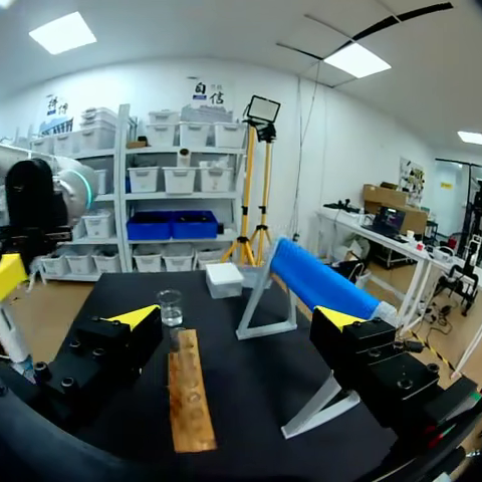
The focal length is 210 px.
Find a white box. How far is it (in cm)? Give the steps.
Position in the image: (225, 279)
Endpoints: (206, 282), (243, 278)
Size in pixels = sqrt((243 - 206)^2 + (282 - 278)^2) = 37 px
Physical size ≈ 11.9 cm
Depth = focal length * physical size / size in pixels = 210 * 11.9 / 37 = 67.5 cm
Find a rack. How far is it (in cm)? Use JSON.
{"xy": [189, 394], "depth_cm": 24.8}
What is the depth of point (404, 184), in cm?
319.7
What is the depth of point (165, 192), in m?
1.797
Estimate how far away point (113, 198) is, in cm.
166.8
